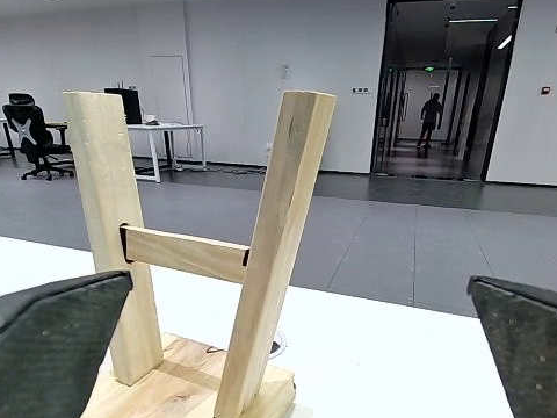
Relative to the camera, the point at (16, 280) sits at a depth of 50.0 cm.
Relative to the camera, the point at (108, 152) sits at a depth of 26.9 cm.
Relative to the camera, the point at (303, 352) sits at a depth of 33.9 cm.
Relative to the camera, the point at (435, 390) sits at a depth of 28.4 cm.
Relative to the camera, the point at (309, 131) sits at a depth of 18.5 cm.
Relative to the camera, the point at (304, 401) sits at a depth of 27.4 cm.
